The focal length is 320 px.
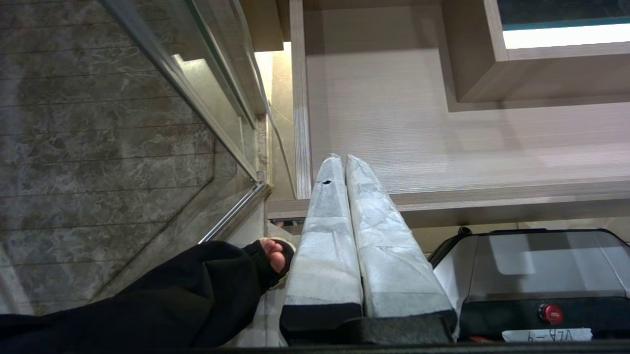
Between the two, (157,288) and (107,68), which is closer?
(157,288)

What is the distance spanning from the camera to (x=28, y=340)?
0.776 feet

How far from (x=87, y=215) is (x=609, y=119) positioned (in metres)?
0.93

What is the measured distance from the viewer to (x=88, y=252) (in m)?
0.63

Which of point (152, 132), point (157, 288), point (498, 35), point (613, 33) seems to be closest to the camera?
point (498, 35)

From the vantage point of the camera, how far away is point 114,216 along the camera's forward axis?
650 millimetres

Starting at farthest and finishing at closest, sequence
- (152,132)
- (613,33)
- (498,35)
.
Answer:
(152,132)
(613,33)
(498,35)

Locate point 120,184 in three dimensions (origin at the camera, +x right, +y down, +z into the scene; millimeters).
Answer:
(-403, 11, 669)

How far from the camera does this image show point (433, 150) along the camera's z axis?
456 mm

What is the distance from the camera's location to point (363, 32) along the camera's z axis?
501 millimetres

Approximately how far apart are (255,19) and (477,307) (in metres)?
0.51

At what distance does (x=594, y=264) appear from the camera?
0.42 m

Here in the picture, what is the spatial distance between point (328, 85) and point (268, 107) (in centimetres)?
22.6

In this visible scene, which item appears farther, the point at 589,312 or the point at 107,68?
the point at 107,68

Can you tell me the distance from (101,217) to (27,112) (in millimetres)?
321

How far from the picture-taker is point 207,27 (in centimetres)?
39.1

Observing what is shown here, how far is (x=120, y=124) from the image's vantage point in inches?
27.91

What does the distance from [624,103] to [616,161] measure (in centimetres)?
9.6

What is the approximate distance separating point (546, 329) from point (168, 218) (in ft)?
2.14

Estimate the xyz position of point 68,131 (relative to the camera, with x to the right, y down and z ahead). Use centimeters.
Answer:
(-54.0, -10.7, 70.6)

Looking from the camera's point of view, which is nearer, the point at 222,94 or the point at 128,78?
the point at 222,94

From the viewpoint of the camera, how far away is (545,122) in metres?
0.46

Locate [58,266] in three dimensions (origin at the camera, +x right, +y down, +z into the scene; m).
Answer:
(-0.503, 0.174, 0.631)
